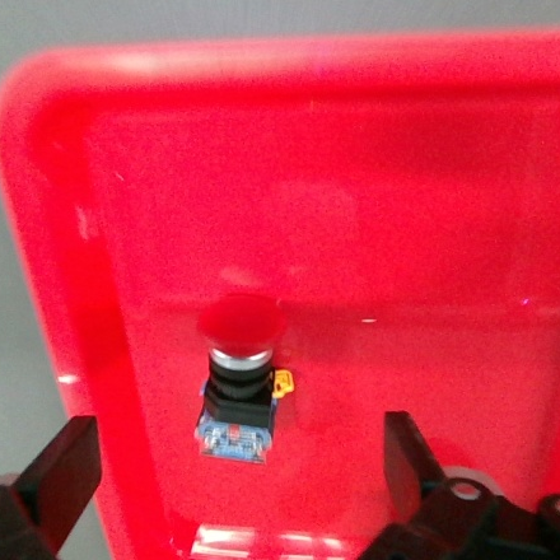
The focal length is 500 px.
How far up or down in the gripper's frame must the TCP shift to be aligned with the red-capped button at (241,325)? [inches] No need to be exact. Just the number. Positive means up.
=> 1
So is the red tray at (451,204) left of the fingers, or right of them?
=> right
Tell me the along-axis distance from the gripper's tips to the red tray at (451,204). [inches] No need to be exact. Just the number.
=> 2
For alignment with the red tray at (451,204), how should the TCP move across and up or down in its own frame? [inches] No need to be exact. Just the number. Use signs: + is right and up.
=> (3, 3)
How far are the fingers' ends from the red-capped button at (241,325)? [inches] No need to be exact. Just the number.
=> 3
